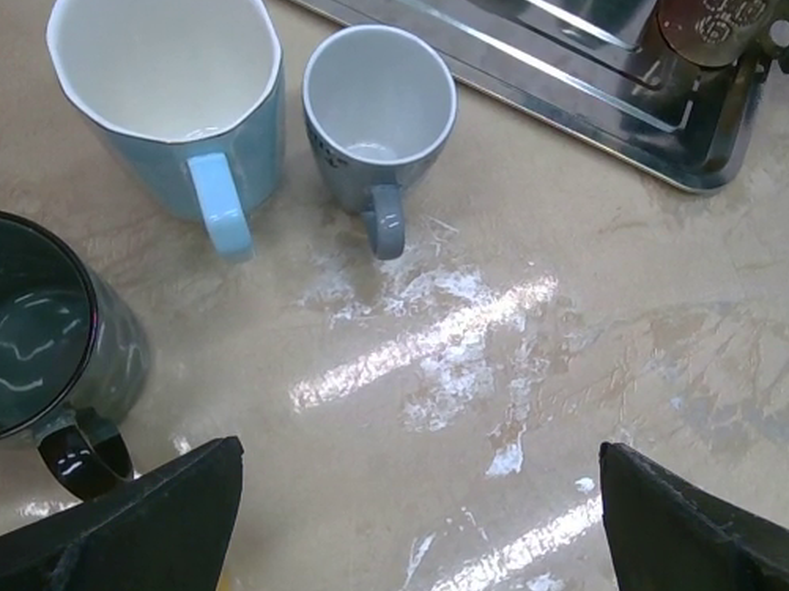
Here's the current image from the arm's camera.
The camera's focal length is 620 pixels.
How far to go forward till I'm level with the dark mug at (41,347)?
12 centimetres.
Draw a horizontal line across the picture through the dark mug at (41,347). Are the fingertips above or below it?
Below.
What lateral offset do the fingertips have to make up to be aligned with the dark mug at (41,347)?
19 centimetres to the left.
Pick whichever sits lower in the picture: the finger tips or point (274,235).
The finger tips.
